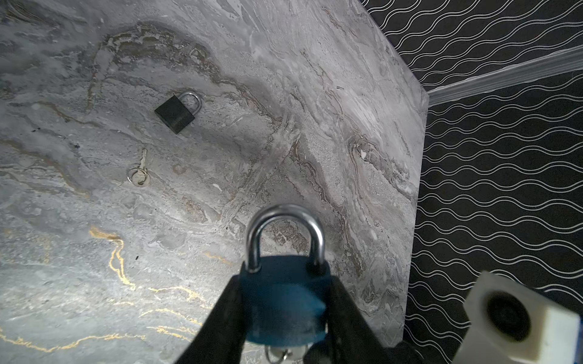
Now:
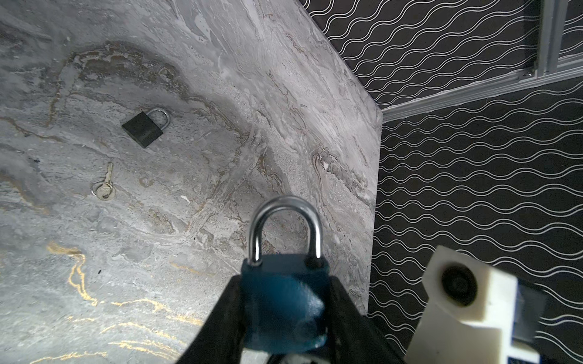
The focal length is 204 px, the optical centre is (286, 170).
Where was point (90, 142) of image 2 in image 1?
[125, 127]
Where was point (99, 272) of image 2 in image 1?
[137, 258]
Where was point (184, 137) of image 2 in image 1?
[216, 122]
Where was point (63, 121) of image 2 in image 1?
[99, 106]
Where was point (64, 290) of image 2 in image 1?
[105, 274]
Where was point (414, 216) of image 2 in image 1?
[464, 213]
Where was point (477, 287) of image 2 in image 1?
moved
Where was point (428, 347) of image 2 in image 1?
out of view
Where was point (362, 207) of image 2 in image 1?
[403, 200]
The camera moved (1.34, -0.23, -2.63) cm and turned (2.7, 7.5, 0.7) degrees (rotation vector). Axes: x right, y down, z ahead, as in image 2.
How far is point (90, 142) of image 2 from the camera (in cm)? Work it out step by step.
Same point in image 1: (125, 127)
Lens distortion: small
With the camera's turn undone = (125, 127) rotated by (-2.7, -7.5, -0.7) degrees = (78, 135)
Disparity in x = 78 − 90 = -12 px
Pixels from centre = 78 − 286 = -208 px
Depth = (focal length × move right − pixels from centre × move ahead) ÷ disparity = (204 × 1.34 − (-208) × (-2.63)) ÷ (-12) = (273.36 − 547.04) ÷ (-12) = -273.68 ÷ (-12) = 22.8 cm
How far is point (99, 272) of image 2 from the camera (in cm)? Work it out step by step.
Same point in image 1: (137, 258)
Lens distortion: small, but non-square pixels can throw off triangulation
Depth ≈ 21.9 cm
